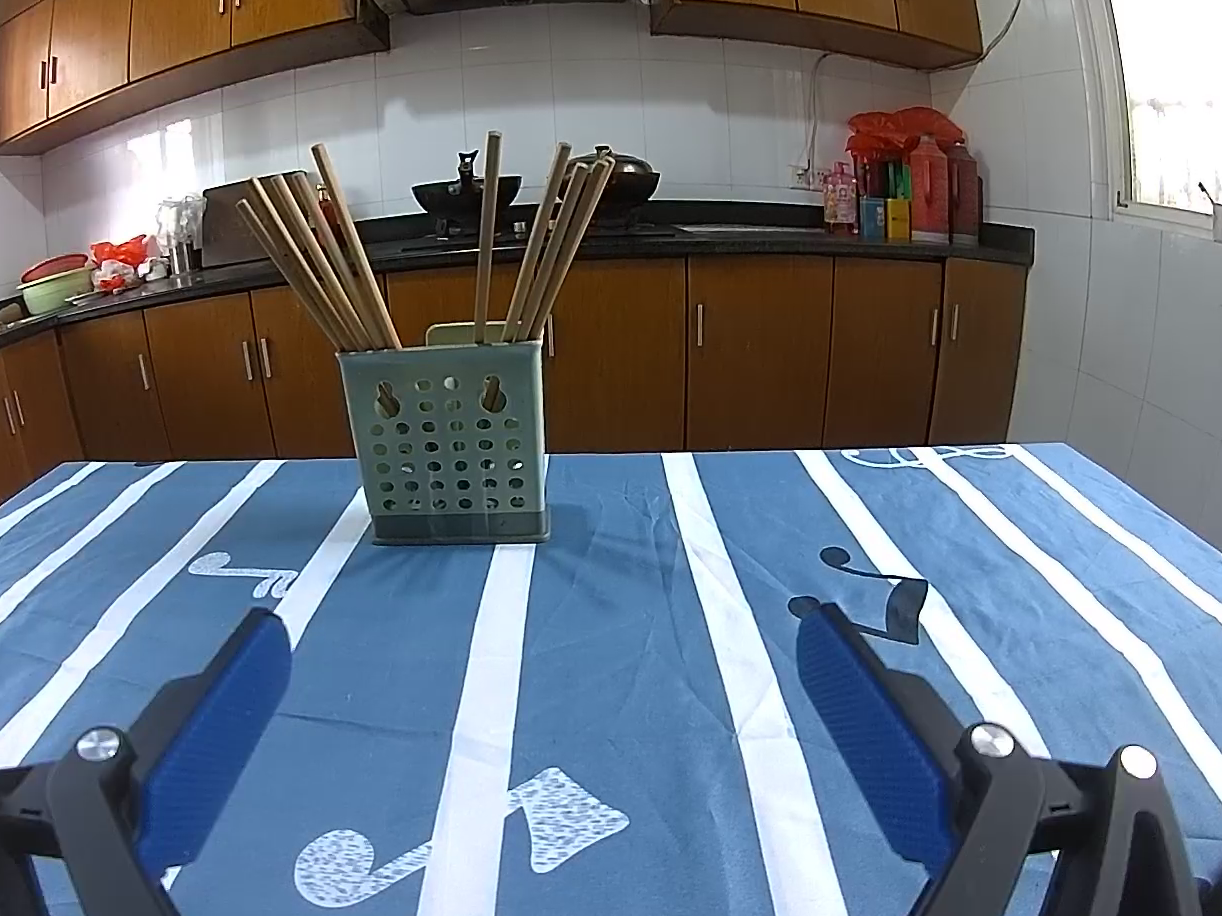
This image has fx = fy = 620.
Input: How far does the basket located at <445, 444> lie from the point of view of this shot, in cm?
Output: The camera is 39.7 centimetres from the basket located at <445, 444>.
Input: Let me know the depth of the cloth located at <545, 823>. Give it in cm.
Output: Close to 21.2 centimetres.
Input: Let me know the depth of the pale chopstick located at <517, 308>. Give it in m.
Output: Around 0.352 metres.
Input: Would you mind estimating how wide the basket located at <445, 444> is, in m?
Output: Close to 0.127 metres.
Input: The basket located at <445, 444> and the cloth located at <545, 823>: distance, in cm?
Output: That's roughly 24.7 centimetres.
